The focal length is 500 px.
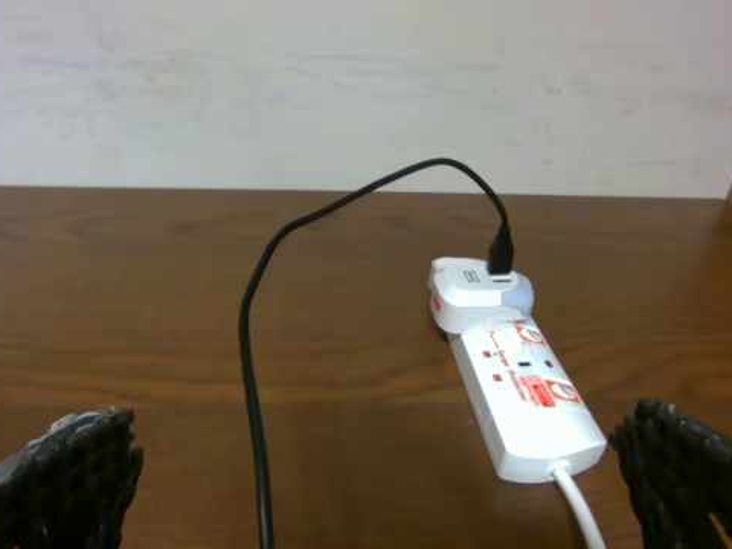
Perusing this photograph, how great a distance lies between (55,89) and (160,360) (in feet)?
1.19

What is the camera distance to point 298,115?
1.840ft

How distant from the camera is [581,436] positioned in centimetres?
27.8

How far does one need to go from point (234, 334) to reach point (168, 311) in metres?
0.06

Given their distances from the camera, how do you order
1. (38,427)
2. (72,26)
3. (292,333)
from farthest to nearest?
(72,26), (292,333), (38,427)

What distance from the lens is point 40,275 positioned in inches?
17.00

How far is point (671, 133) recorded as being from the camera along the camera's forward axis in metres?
0.61

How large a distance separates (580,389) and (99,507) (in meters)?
0.33

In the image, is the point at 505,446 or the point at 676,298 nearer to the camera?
the point at 505,446

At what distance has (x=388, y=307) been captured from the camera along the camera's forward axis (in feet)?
1.35

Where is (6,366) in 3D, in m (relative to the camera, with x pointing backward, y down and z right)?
(-0.334, 0.063, -0.245)

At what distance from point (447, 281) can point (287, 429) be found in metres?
0.16

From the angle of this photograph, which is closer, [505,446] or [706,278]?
[505,446]

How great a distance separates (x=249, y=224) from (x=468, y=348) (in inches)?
11.40

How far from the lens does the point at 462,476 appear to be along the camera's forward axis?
279 millimetres

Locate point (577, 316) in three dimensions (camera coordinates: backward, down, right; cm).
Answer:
(-41.4, 3.5, 17.7)

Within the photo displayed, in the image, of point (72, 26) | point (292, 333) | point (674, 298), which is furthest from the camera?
point (72, 26)

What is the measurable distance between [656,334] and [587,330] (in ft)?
0.18

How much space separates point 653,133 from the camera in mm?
609

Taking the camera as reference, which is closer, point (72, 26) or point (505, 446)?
point (505, 446)

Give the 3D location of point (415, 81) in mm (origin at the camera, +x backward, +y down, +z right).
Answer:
(-554, -217, 56)

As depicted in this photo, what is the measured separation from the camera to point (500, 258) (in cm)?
38.9

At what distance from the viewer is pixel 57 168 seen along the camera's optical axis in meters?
0.57
